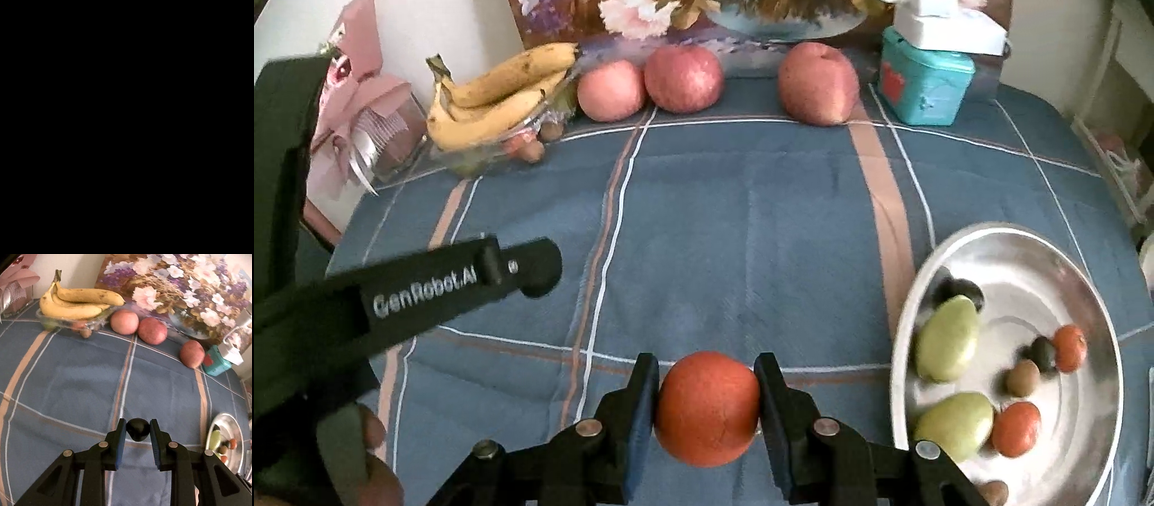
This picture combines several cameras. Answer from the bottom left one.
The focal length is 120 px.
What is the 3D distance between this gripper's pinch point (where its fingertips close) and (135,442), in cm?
7.8

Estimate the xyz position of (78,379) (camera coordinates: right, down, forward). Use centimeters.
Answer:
(-8.6, -0.2, 20.5)

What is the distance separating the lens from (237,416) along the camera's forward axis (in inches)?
11.70

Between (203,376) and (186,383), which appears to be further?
(203,376)

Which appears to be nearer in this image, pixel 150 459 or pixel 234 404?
pixel 150 459

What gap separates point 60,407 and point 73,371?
71mm

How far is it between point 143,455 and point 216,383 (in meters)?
0.35

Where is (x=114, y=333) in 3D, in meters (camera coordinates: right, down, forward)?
(-0.032, -0.116, 0.287)

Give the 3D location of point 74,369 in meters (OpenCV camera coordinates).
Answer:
(-0.099, -0.021, 0.212)

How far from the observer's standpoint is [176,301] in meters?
0.26

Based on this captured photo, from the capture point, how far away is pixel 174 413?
8.81 inches

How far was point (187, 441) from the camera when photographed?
0.661 feet

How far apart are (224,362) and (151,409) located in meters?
0.28

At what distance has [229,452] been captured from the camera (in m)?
0.21

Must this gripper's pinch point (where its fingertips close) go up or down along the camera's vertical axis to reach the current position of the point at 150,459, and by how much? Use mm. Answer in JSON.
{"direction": "down", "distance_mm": 91}

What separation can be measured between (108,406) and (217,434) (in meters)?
0.26

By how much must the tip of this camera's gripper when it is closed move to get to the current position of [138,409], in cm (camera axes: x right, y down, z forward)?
(1.2, 0.8, 8.3)

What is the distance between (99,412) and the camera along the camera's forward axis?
0.19 meters

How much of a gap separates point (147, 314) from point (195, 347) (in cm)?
16.4

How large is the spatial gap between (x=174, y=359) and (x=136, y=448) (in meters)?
0.24

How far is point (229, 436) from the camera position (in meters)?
0.24

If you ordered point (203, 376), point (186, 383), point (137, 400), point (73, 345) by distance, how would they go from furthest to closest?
point (203, 376) > point (186, 383) > point (73, 345) > point (137, 400)

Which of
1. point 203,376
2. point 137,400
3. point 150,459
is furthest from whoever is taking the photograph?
point 203,376

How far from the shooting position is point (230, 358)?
10.35 inches

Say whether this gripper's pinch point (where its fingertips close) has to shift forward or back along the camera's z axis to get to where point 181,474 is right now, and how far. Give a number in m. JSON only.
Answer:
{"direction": "back", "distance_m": 0.085}

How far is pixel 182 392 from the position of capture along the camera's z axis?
256mm
